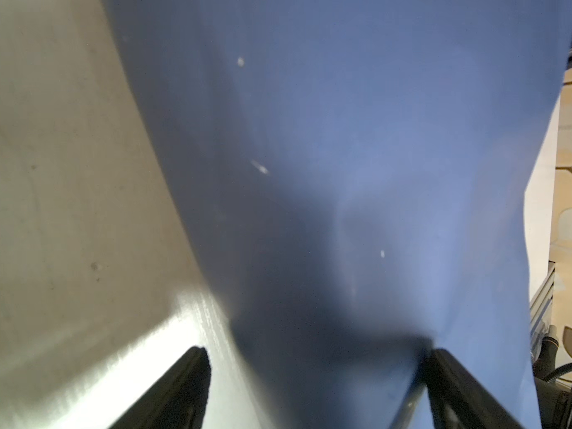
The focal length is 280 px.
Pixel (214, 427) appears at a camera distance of 0.134 m.
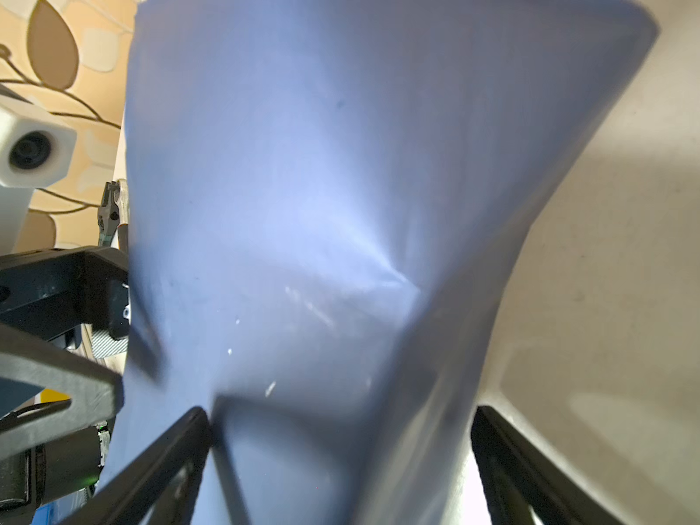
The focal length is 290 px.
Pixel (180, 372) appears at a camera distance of 0.102 m.
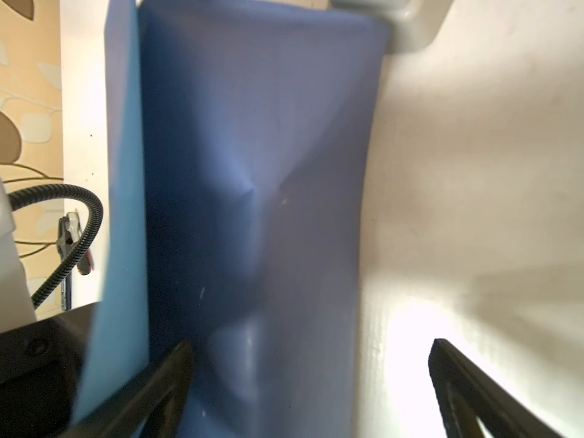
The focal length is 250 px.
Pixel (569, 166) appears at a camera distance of 0.083 m.
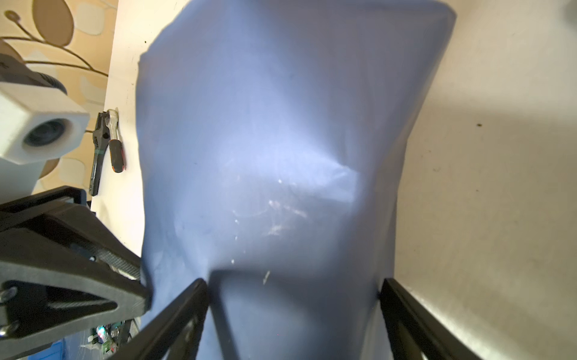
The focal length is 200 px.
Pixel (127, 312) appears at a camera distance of 0.132 m.
